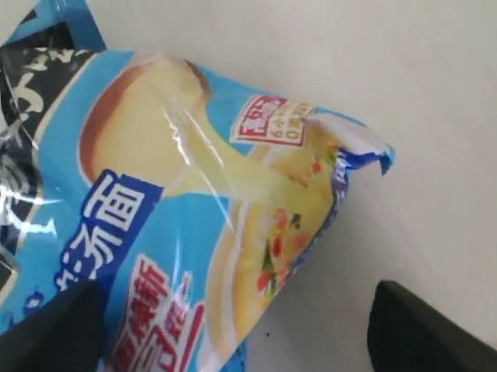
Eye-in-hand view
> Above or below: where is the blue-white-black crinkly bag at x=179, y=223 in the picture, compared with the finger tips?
The blue-white-black crinkly bag at x=179, y=223 appears above the finger tips in the picture.
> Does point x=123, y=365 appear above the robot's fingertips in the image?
No.
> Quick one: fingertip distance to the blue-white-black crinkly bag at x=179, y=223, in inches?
The gap between the jaw tips and the blue-white-black crinkly bag at x=179, y=223 is about 1.2 in.
